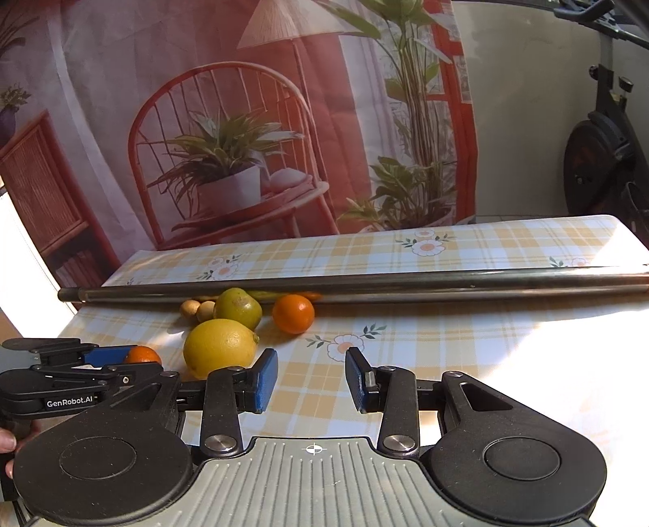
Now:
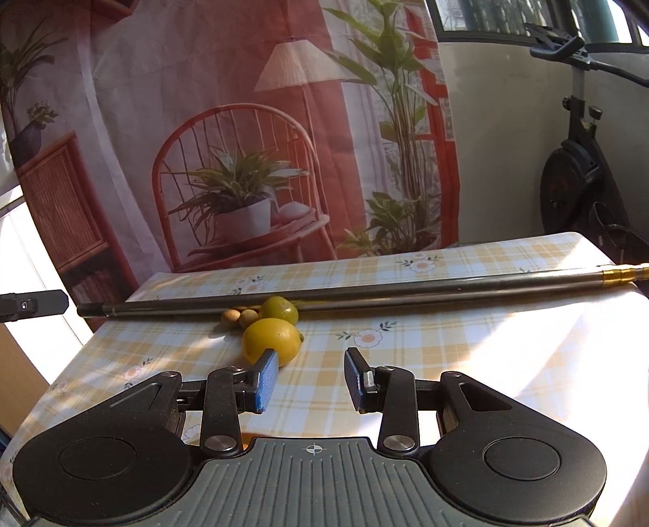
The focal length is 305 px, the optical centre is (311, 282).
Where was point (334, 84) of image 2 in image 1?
[331, 37]
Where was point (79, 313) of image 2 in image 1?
[60, 298]
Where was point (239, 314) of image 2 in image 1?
[198, 307]
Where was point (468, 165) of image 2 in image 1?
[487, 132]
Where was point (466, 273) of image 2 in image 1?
[483, 261]
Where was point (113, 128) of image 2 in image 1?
[86, 102]
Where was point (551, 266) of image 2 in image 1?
[587, 258]
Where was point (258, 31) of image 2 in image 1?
out of view
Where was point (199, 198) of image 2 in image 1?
[180, 167]
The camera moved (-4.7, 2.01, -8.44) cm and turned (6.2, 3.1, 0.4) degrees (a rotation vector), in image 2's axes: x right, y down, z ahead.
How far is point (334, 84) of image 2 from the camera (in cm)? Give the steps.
Same point in image 1: (331, 37)
Lens distortion: too large to triangulate
Depth by eye ≈ 64.4 cm
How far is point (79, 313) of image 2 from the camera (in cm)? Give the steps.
Same point in image 1: (60, 298)
Lens distortion: too large to triangulate
Depth by eye ≈ 54.7 cm
